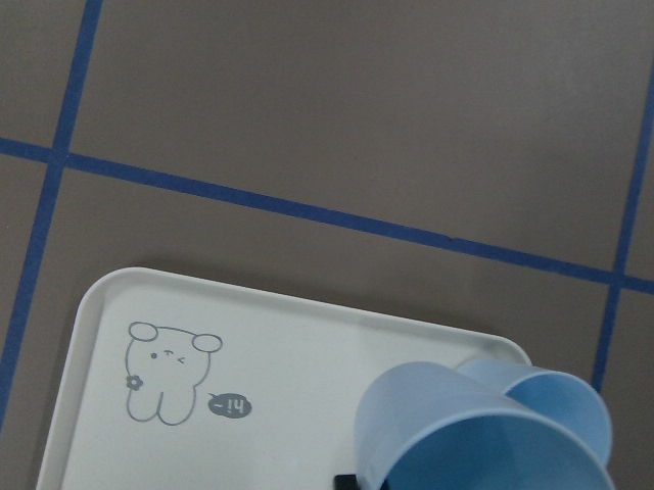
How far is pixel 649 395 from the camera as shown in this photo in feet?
1.168

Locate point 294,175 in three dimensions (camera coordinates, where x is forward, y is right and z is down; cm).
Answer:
(32.2, -2.2, -4.9)

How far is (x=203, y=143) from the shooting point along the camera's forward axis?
314 millimetres

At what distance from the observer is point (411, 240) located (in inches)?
13.08

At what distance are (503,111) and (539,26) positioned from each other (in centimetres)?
7.0

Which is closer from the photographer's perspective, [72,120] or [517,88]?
[72,120]

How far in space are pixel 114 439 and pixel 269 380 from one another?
0.337ft

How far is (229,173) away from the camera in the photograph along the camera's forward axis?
1.038 feet

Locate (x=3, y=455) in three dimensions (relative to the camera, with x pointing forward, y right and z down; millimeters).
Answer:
(292, -201, 129)

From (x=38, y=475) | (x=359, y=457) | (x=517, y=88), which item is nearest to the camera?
(x=359, y=457)

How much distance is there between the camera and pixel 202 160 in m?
0.314

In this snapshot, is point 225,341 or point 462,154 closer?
point 225,341

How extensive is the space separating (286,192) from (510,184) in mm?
161

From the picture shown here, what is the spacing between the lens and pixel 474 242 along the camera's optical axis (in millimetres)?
339

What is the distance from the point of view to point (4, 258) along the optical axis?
0.295m

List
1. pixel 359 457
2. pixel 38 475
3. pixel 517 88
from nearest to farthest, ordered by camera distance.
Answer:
1. pixel 359 457
2. pixel 38 475
3. pixel 517 88

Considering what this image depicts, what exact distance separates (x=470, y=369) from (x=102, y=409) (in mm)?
241

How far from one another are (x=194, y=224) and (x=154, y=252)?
31 millimetres

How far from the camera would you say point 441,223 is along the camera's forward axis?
1.101 feet

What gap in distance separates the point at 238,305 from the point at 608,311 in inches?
10.64

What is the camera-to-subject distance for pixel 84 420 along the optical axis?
29.7 centimetres

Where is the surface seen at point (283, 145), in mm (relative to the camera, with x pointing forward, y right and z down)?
(321, -30, -69)
